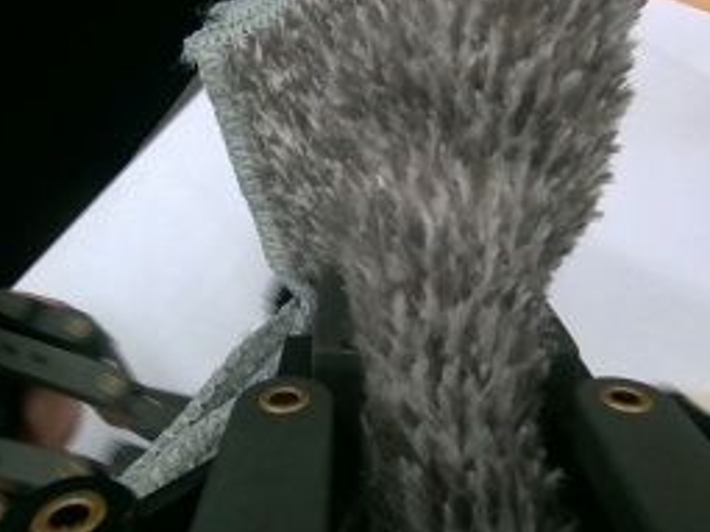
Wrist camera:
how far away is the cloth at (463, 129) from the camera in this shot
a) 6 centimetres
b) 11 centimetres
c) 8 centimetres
c
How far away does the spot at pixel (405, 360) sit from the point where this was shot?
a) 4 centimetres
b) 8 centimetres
b
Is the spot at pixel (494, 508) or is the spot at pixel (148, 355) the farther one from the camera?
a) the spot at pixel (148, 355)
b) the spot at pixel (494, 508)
a
